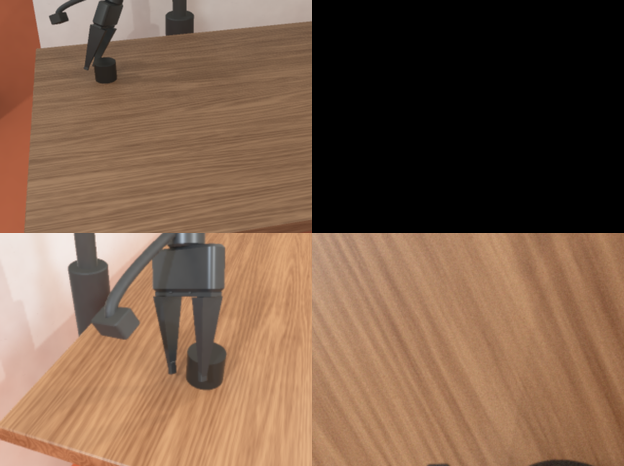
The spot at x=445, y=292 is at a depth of 0.148 metres.
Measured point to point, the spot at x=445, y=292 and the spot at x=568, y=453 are 0.061 metres apart.
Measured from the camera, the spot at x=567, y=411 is 0.144 metres away.
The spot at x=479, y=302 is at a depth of 0.144 metres.
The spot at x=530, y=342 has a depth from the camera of 0.141 metres.
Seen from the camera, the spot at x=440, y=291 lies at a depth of 0.149 metres.
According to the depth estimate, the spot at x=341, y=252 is 0.161 metres from the camera.
